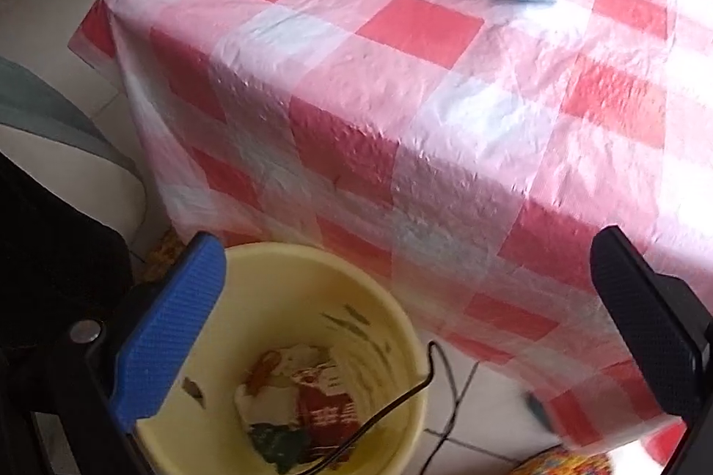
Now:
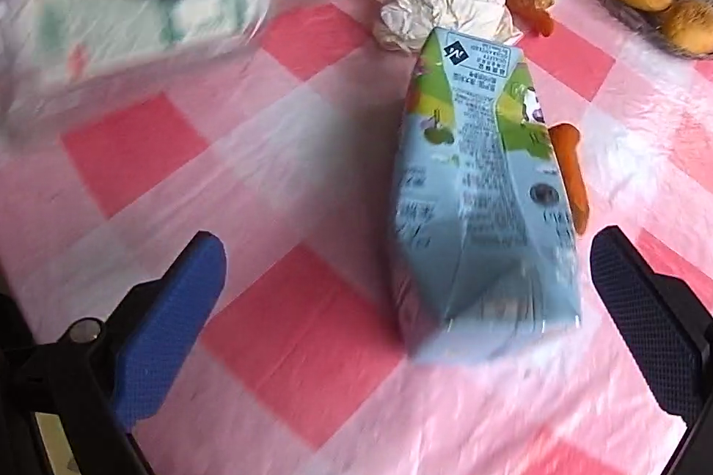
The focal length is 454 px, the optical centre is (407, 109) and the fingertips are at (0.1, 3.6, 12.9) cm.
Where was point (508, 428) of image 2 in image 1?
[558, 53]
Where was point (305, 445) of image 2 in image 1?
[442, 67]
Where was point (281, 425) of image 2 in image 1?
[424, 61]
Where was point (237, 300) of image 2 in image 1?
[374, 18]
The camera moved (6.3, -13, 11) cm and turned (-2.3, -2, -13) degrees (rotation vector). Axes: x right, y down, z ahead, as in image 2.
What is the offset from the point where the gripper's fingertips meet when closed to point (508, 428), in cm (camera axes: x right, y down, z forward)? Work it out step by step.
Match in image 1: (558, 53)
Lens distortion: too large to triangulate
Depth ≈ 12.5 cm
Right of the camera ≈ 3.5 cm
Down from the camera ≈ 11.0 cm
From the fingertips = (right, down, depth) - fingertips = (3.5, 11.0, 12.5) - (0.1, 3.6, 12.9) = (3.4, 7.4, -0.4) cm
Between the fingers? no
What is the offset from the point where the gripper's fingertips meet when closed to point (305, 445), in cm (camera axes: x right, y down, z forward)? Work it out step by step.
Match in image 1: (442, 67)
Lens distortion: too large to triangulate
Depth ≈ 11.1 cm
Right of the camera ≈ -3.2 cm
Down from the camera ≈ 10.6 cm
From the fingertips = (right, down, depth) - fingertips = (-3.2, 10.6, 11.1) - (0.1, 3.6, 12.9) = (-3.3, 7.0, -1.8) cm
Between the fingers? no
